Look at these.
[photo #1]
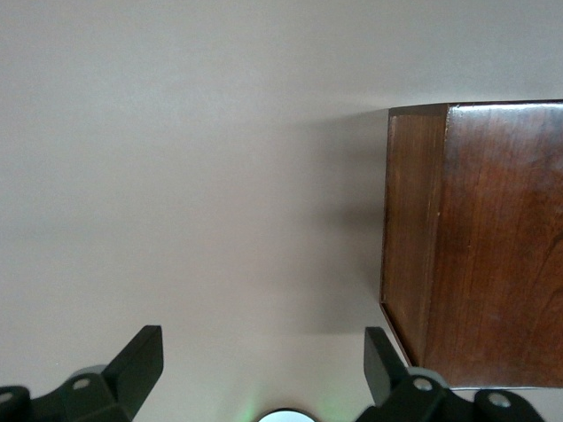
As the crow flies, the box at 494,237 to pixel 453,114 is 14 centimeters.
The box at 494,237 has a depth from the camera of 37 centimeters.
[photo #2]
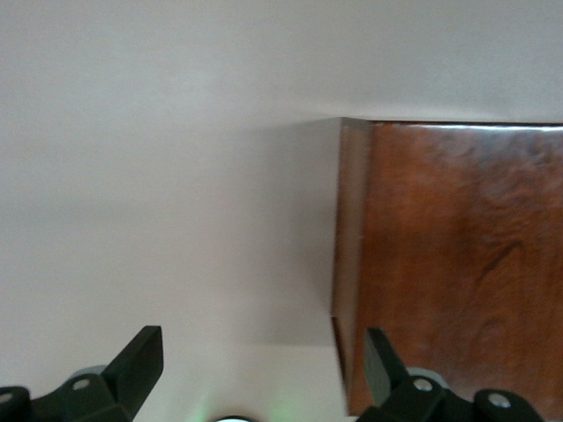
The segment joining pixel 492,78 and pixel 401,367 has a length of 53 centimeters.
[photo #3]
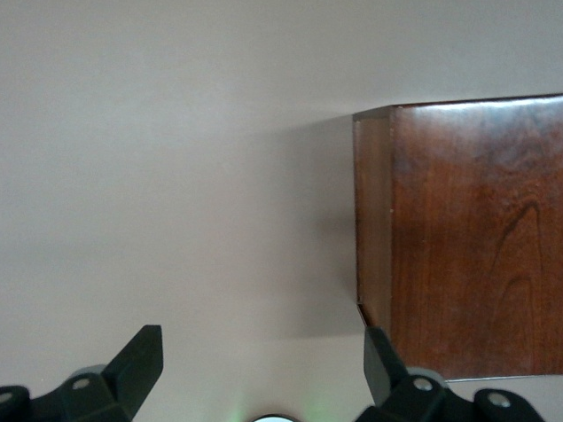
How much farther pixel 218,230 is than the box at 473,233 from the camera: 23 centimeters.
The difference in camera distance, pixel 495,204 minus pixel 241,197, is -22 centimeters.
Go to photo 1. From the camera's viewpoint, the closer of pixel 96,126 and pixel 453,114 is pixel 453,114.
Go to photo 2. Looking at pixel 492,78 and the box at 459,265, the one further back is pixel 492,78.
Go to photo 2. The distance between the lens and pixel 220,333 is 63 centimeters.
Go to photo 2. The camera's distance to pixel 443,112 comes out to 51 centimeters.
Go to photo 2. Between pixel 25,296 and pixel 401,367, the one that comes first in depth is pixel 401,367.
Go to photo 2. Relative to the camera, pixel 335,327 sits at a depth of 57 centimeters.
